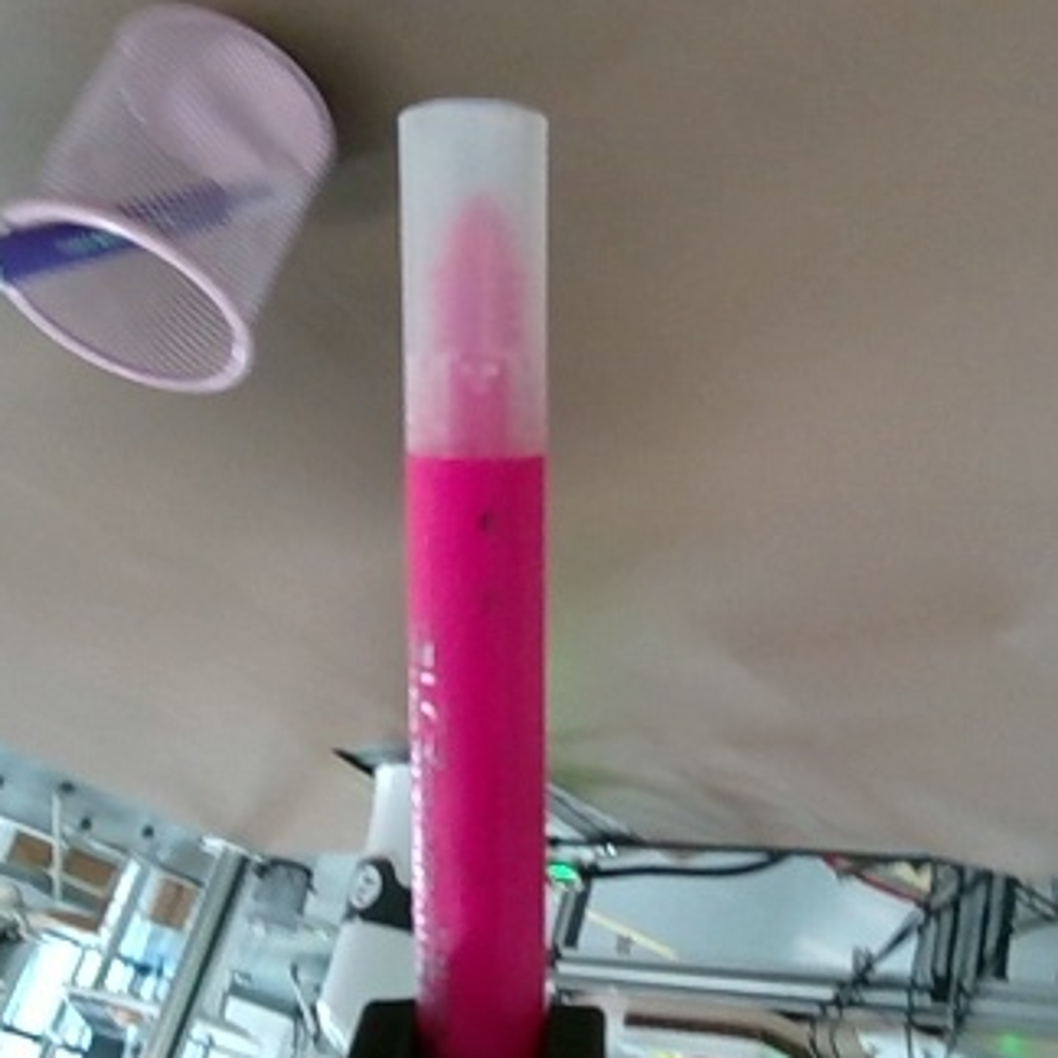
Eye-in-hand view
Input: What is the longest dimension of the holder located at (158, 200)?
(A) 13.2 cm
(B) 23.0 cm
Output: (A) 13.2 cm
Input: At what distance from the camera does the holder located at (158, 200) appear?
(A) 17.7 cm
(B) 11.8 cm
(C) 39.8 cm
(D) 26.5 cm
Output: (C) 39.8 cm
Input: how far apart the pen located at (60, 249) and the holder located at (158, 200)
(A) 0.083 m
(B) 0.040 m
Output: (B) 0.040 m
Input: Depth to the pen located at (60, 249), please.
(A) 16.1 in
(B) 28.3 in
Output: (A) 16.1 in
